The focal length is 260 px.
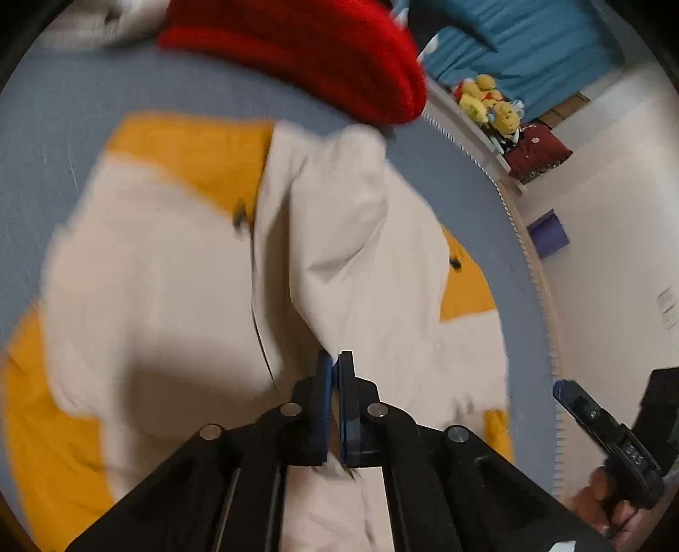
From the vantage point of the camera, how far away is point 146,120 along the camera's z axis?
201 mm

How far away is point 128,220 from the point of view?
0.148 m

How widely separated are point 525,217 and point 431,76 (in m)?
1.045

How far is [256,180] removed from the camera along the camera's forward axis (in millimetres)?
229

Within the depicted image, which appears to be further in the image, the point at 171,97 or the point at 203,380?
the point at 171,97

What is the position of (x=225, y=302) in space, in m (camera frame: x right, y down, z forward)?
(-0.081, 0.011, 0.179)

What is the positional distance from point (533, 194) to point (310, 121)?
130.0 centimetres

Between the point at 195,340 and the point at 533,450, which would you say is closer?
the point at 195,340

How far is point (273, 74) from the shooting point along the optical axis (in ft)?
1.326

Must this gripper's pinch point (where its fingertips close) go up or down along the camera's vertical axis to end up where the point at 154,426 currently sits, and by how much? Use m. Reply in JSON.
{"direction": "down", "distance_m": 0.053}

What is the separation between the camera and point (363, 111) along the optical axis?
0.483 meters

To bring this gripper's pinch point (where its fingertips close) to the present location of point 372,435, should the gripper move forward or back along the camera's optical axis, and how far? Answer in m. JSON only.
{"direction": "back", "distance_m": 0.056}

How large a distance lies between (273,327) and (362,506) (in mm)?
182

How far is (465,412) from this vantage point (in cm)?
29.0

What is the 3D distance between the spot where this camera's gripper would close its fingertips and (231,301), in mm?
96

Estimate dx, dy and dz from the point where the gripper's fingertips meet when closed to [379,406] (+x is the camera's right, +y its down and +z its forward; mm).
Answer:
(14, 6, -48)

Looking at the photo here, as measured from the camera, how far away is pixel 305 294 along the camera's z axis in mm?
154

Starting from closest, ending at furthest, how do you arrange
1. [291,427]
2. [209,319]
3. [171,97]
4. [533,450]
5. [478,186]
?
[291,427] < [209,319] < [171,97] < [533,450] < [478,186]

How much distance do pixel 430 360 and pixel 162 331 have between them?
0.271m

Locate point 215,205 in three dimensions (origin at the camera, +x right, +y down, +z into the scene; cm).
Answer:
(-10.4, -7.0, 20.0)

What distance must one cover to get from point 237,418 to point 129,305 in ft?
0.347

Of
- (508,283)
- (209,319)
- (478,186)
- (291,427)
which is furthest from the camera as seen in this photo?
(478,186)

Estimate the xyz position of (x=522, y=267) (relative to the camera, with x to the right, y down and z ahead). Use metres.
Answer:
(0.726, -0.081, 0.846)

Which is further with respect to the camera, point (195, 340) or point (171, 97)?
point (171, 97)

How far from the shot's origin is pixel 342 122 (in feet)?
1.508

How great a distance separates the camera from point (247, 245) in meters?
0.204

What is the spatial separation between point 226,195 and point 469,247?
53.2cm
